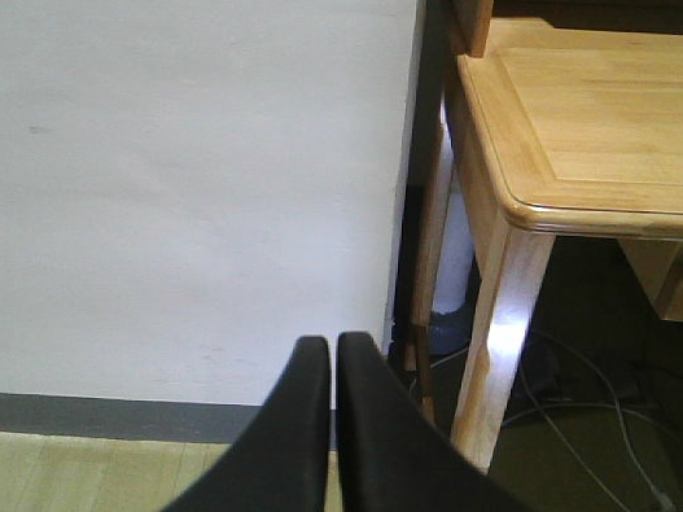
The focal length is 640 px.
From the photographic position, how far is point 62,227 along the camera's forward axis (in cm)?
87.6

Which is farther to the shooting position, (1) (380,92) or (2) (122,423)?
(2) (122,423)

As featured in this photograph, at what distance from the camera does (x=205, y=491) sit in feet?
0.234

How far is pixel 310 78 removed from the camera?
0.730 metres

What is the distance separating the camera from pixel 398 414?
8.9 cm

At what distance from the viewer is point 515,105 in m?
0.621

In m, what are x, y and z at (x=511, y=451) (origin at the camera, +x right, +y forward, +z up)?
(0.310, 1.211, -0.357)

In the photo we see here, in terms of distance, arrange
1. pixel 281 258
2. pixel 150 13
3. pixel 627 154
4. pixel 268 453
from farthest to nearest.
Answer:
1. pixel 281 258
2. pixel 150 13
3. pixel 627 154
4. pixel 268 453

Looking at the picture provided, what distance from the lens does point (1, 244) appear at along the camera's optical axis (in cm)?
89.9

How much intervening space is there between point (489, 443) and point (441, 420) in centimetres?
56.8

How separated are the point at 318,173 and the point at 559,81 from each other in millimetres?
304

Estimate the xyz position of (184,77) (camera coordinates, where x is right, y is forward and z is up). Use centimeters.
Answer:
(-18.2, 73.3, 20.8)

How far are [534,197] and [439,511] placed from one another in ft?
1.487

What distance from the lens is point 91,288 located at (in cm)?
94.5

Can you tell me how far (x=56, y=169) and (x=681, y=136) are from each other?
0.710 meters

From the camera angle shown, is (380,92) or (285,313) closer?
(380,92)

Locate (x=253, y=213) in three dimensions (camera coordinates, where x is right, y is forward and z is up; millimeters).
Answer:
(-117, 853, 57)

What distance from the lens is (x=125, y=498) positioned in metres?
1.064

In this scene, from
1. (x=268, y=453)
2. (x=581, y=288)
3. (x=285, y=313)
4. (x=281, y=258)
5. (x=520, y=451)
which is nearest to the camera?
(x=268, y=453)

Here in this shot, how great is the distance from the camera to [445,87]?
0.824 metres

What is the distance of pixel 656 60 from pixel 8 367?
103.7 centimetres

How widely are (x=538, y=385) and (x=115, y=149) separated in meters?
0.939

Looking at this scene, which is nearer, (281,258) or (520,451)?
(281,258)
